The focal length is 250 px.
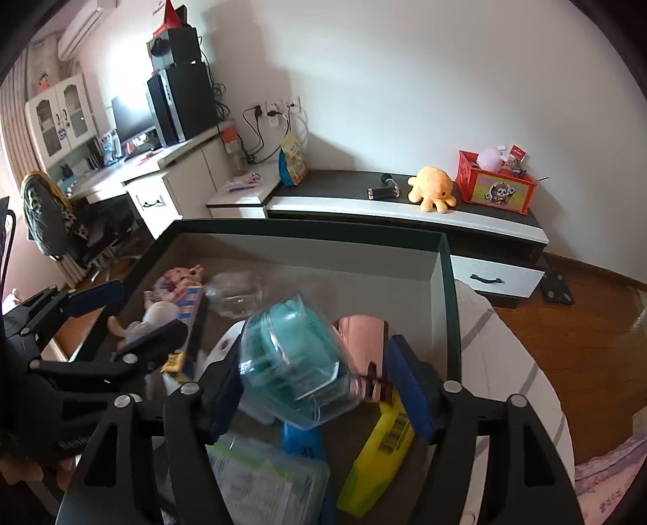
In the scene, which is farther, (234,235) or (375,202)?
(375,202)

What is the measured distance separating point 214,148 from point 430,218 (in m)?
0.98

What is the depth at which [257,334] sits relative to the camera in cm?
10.1

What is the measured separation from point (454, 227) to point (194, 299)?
0.88 meters

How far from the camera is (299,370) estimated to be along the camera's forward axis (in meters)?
0.09

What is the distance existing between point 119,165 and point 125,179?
0.54 metres

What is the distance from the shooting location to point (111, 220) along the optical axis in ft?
3.98

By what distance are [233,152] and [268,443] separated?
1.24 meters

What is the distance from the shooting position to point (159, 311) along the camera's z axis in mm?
179

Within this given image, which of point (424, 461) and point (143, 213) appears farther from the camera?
point (143, 213)

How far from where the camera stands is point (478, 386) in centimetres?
14.4

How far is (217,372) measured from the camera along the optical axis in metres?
0.08

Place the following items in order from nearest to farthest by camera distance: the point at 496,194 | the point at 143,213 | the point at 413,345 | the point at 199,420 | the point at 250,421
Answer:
1. the point at 199,420
2. the point at 250,421
3. the point at 413,345
4. the point at 496,194
5. the point at 143,213

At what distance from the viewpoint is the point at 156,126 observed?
2.572 feet

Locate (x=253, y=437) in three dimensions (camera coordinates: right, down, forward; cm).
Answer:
(-4.4, 11.0, 13.9)

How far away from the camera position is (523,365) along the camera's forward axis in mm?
144

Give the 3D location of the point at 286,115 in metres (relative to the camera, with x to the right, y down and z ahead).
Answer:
(-0.155, -0.764, 0.996)
